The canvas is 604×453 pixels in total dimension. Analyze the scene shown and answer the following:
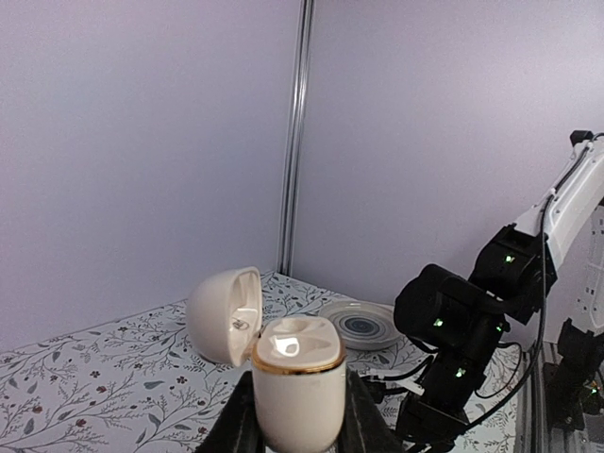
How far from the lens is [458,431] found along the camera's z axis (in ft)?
0.76

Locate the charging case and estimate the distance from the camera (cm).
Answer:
(296,382), 6.1 cm

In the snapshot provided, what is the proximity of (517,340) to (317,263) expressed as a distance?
58.3 centimetres

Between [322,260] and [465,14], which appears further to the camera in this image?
[322,260]

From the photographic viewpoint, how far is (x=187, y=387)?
1.368 feet

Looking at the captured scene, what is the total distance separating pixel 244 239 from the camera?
2.743 feet

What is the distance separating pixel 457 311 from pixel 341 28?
0.82m

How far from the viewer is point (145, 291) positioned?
0.61m

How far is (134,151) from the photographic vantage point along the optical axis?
541 millimetres

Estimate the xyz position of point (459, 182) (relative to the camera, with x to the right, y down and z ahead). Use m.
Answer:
(0.364, -0.091, 0.670)

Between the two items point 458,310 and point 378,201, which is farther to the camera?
point 378,201

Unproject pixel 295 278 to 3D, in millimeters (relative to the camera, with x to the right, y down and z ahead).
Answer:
(-10, 172, 972)

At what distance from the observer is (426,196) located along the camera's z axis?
72.0cm

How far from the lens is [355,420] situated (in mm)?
69

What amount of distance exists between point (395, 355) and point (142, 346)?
1.515 ft

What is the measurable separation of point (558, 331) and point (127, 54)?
1.08 metres

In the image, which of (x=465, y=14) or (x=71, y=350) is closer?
(x=71, y=350)

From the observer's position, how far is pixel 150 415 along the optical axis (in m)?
0.34
